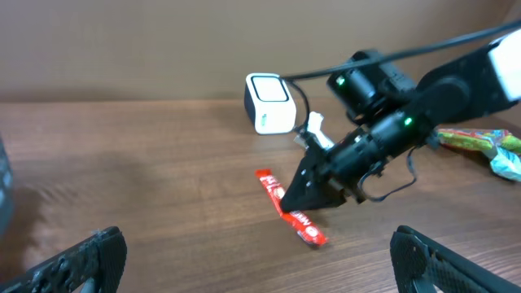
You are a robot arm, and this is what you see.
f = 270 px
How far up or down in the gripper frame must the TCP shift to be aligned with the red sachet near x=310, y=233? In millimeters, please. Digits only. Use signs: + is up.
-180
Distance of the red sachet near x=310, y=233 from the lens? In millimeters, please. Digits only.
344
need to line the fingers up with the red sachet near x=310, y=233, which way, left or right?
right
